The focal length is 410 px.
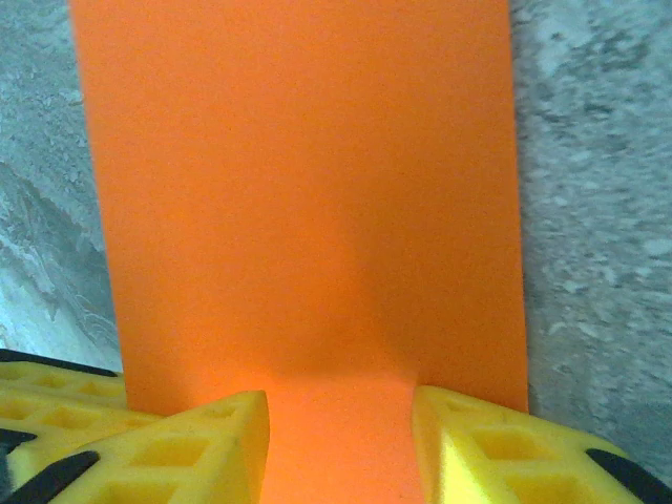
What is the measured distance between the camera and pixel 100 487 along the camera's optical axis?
0.183ft

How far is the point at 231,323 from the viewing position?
10.8 centimetres

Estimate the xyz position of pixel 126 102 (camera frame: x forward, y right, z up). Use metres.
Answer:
(0.108, -0.056, 0.040)

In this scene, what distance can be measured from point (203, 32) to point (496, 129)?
6.9 cm

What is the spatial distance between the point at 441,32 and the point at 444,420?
6.8 cm

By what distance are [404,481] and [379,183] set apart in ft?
0.234

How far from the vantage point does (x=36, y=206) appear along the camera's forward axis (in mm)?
175

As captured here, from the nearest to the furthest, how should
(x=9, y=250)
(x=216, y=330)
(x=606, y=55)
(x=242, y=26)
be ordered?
(x=606, y=55)
(x=242, y=26)
(x=216, y=330)
(x=9, y=250)

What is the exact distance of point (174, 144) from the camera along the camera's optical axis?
104mm

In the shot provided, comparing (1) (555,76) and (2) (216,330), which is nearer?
(1) (555,76)

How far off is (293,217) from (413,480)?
6.9 cm

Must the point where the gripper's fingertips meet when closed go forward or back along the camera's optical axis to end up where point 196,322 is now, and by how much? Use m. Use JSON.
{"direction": "forward", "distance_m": 0.020}

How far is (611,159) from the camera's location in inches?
2.48

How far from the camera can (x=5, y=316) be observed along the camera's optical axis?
23.4cm

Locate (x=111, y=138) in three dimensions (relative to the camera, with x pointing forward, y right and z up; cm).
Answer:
(11.3, -6.3, 3.2)

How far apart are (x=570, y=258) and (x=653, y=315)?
15 millimetres

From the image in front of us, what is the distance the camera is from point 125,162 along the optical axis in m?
0.113

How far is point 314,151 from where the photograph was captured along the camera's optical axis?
3.46 inches

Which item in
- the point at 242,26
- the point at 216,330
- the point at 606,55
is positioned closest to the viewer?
the point at 606,55

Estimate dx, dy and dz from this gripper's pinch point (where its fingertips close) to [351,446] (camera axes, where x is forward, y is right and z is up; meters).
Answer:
(0.009, 0.002, -0.013)

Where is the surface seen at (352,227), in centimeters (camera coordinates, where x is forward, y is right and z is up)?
(8.8, 0.3, 0.5)

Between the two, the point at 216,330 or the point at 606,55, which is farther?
the point at 216,330

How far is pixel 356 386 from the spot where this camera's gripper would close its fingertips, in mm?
6

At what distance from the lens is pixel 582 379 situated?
7.4 centimetres

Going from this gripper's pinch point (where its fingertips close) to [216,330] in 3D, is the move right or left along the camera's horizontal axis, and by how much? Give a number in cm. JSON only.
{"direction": "left", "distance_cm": 3.4}

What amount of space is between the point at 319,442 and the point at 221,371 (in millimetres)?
33
